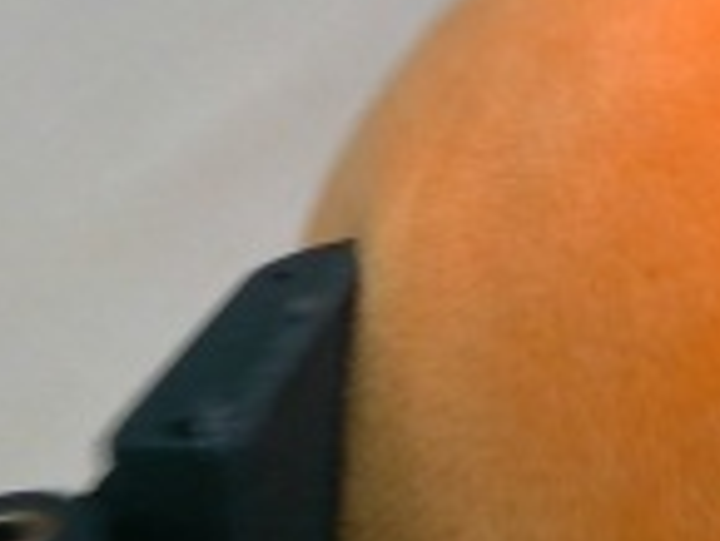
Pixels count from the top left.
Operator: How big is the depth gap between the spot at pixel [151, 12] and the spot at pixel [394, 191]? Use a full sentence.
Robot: The additional distance from the camera to the spot at pixel [151, 12], beyond the spot at pixel [394, 191], is 7 in.
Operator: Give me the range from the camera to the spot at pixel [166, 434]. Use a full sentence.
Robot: The camera sees the spot at pixel [166, 434] at a depth of 3 in.
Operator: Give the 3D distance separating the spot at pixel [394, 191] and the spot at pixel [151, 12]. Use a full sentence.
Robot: The distance of the spot at pixel [394, 191] from the spot at pixel [151, 12] is about 8 in.
